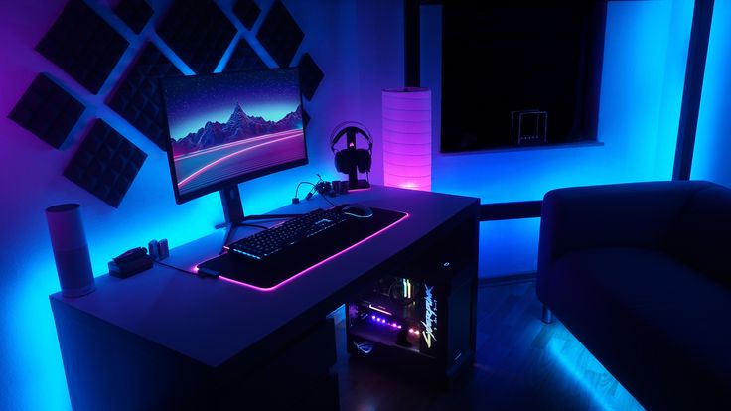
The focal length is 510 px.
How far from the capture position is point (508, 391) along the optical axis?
2.12m

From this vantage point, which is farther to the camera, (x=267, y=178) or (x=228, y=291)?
(x=267, y=178)

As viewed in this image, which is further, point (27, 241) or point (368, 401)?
point (368, 401)

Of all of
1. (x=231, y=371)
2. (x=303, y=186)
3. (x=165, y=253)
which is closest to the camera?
(x=231, y=371)

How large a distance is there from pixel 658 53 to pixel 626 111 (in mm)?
357

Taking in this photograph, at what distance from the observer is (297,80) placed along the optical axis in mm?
2051

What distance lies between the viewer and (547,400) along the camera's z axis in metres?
2.05

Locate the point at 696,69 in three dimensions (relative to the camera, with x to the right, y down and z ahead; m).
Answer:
(1.82, -0.74, 2.79)

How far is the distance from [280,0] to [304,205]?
3.00 feet

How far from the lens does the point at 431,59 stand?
278 centimetres

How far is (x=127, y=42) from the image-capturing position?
1.69 meters

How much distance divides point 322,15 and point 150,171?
116cm

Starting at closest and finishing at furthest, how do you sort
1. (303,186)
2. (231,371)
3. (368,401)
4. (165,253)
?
(231,371) → (165,253) → (368,401) → (303,186)

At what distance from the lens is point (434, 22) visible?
273cm

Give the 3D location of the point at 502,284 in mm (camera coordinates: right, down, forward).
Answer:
(837, 484, 3117)

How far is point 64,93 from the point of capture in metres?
1.55

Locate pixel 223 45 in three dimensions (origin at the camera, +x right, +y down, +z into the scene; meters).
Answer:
(-0.56, -0.63, 2.01)

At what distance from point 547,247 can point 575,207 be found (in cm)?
23

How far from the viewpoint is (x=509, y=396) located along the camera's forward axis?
82.3 inches

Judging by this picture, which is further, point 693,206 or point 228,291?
point 693,206

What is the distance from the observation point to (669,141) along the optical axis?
3.01 metres

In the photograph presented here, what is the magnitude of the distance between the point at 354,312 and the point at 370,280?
3.00ft

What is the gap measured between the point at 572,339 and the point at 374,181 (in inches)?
50.8
